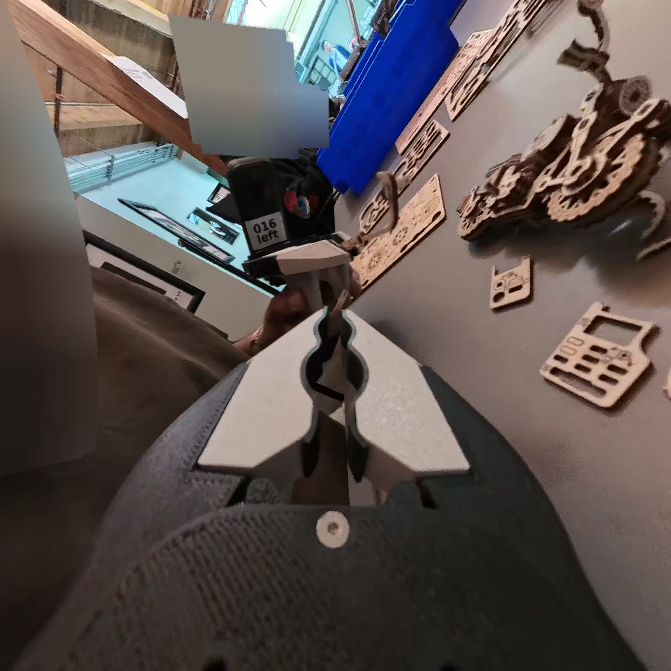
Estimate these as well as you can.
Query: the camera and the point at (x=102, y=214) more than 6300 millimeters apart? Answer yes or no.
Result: No.
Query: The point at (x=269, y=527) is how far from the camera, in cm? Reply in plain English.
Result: The z-distance from the camera to the point at (x=269, y=527) is 5.0 centimeters.
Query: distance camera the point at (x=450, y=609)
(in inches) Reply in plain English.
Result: Relative to the camera, the point at (x=450, y=609) sits at a depth of 1.6 inches.
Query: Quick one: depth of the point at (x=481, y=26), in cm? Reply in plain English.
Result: The z-distance from the camera to the point at (x=481, y=26) is 41.0 centimeters.
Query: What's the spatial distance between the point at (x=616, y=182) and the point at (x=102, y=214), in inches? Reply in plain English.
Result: Going straight from the point at (x=616, y=182) to the point at (x=102, y=214) covers 194.6 inches.
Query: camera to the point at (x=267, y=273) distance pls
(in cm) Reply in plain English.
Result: The depth of the point at (x=267, y=273) is 22.6 centimeters.
